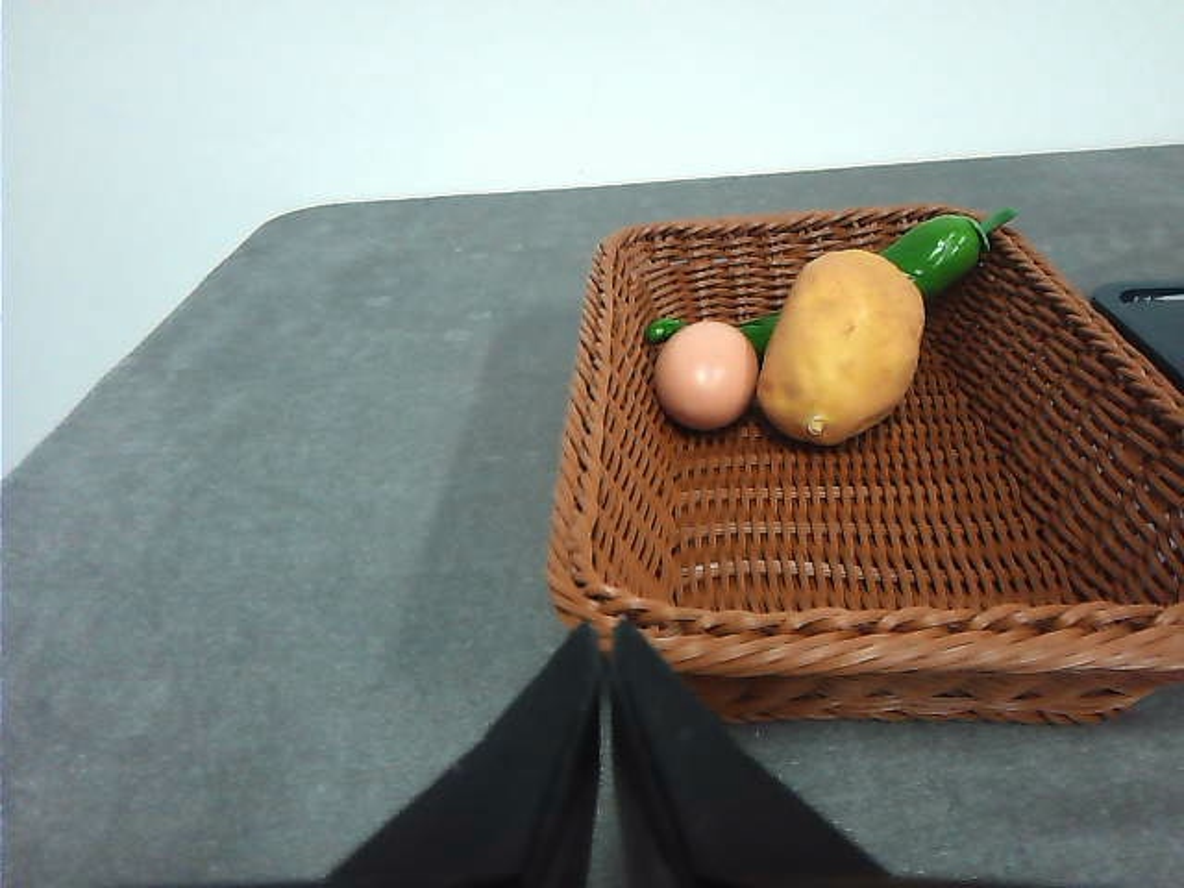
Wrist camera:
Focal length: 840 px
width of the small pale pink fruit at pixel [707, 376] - 1.6 inches
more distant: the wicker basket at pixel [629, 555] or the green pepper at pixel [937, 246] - the green pepper
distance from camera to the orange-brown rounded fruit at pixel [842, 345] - 12.1 inches
